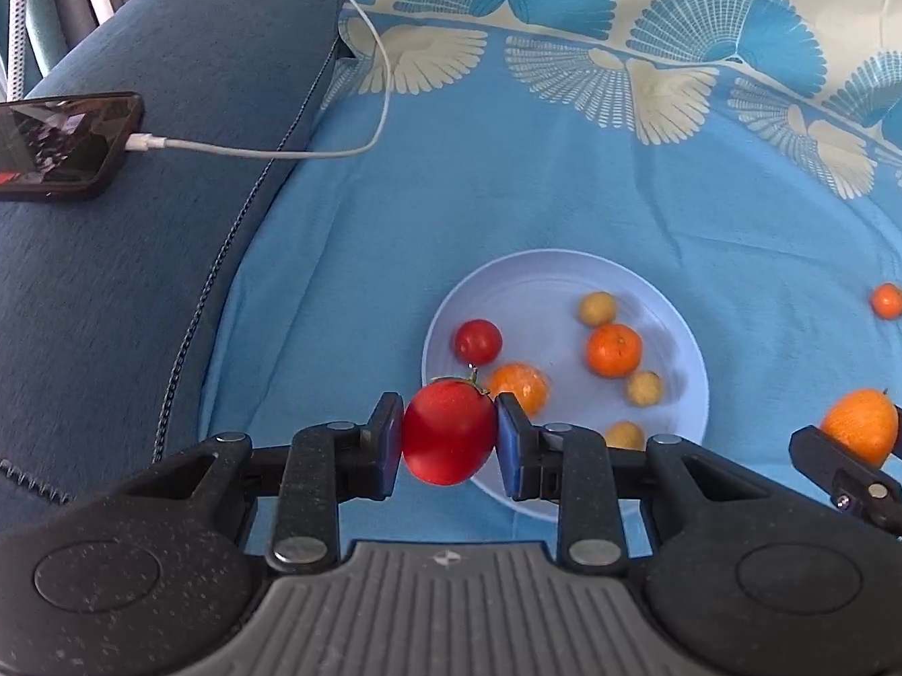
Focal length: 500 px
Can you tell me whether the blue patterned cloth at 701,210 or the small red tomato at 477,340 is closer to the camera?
the small red tomato
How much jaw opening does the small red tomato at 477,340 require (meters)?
around 0.031 meters
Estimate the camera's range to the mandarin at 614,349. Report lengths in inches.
around 12.4 inches
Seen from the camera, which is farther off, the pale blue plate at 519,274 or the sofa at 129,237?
the pale blue plate
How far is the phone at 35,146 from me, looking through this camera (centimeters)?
around 19.9 centimeters
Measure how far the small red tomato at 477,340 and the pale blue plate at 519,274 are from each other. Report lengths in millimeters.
around 67 millimeters
